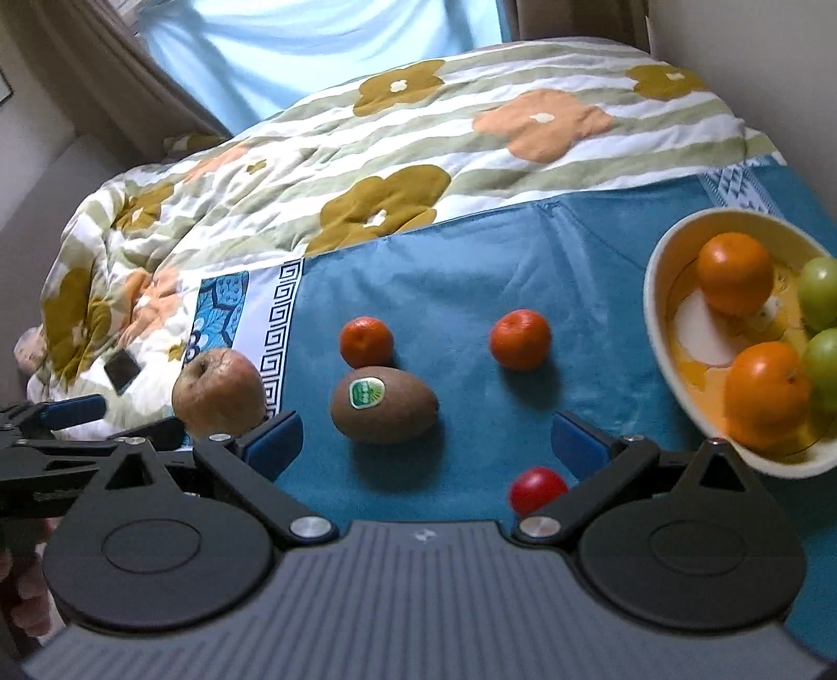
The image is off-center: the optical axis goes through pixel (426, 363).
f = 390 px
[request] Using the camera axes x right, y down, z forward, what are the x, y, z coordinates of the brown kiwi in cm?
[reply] [-2.5, 4.6, 21.7]
